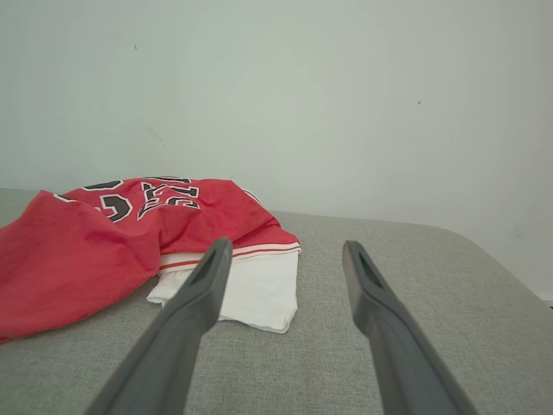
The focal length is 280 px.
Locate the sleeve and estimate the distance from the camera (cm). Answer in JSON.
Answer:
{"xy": [256, 288], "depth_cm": 26.7}

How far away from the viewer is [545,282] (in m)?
0.688

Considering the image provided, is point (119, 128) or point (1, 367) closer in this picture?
point (1, 367)

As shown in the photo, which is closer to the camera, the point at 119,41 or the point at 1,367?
the point at 1,367

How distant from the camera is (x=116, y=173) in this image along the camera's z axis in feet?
2.165

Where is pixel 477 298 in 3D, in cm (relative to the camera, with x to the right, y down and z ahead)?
(22.5, 10.1, 29.3)

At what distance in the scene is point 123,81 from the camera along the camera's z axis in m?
0.593

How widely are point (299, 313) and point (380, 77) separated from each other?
0.501 m

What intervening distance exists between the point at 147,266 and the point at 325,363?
0.165 meters

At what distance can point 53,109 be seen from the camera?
621 millimetres

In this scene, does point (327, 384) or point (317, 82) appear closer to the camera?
point (327, 384)

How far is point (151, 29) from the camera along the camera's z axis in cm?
55.9

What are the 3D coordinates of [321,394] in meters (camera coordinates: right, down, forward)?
(0.031, 0.130, 0.184)

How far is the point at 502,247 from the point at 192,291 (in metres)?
0.831

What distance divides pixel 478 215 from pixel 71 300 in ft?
2.510

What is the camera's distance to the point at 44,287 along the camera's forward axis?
221 mm

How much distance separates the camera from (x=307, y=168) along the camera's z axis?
62.7cm

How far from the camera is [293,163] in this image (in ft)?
2.057
